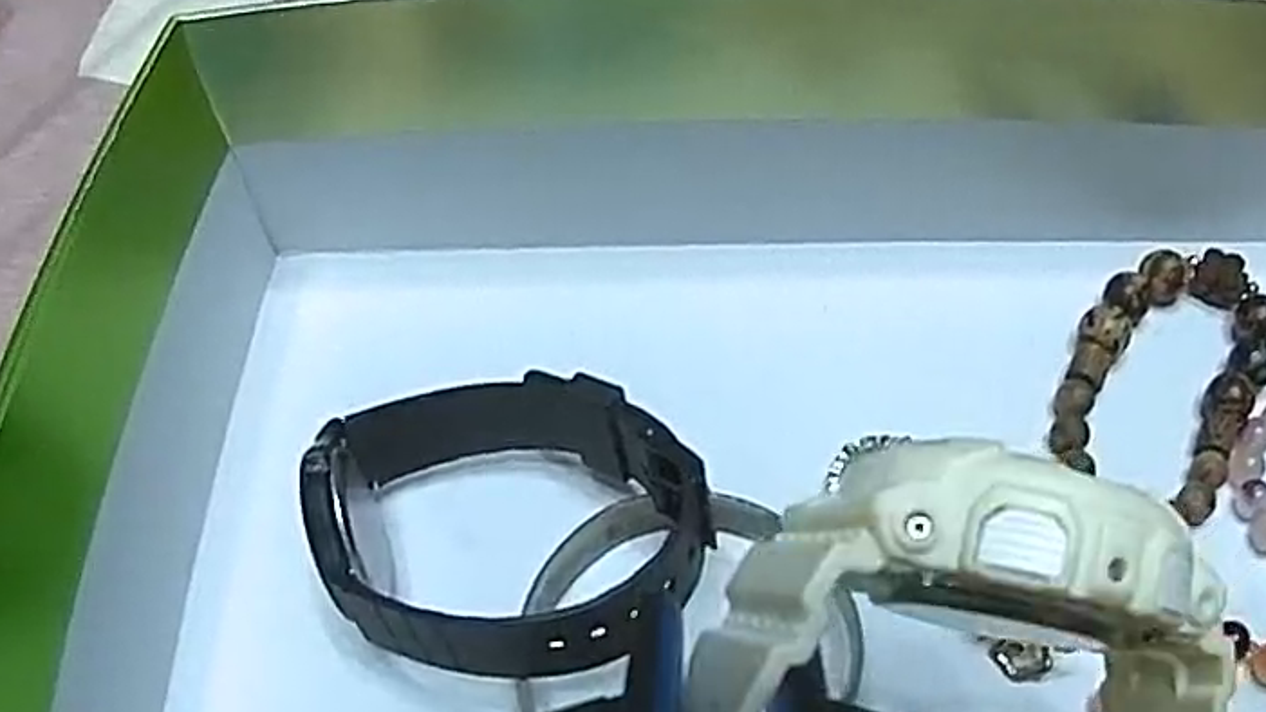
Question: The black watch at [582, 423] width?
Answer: Approx. 2.7 inches.

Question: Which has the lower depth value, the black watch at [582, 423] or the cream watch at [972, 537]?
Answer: The cream watch.

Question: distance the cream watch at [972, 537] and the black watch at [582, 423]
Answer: Approx. 4.2 inches.

